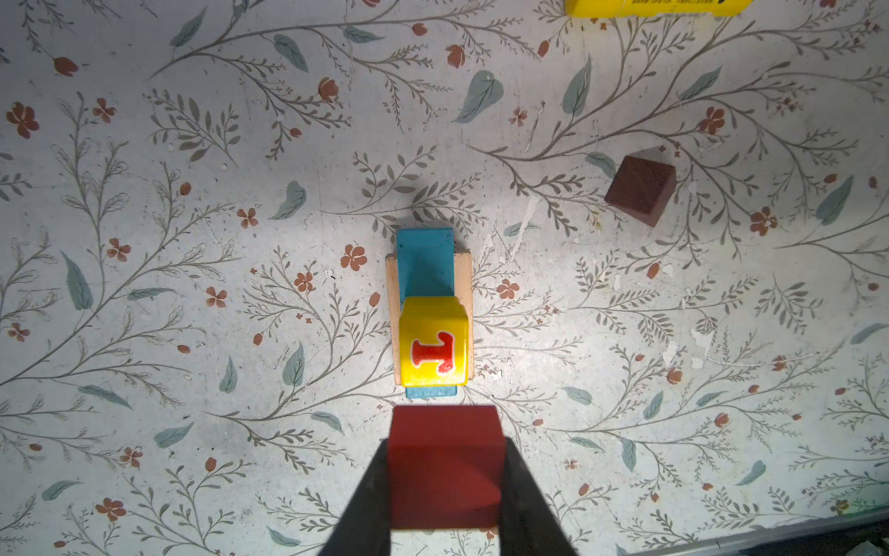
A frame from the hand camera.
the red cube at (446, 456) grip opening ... 3 cm
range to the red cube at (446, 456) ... 8 cm
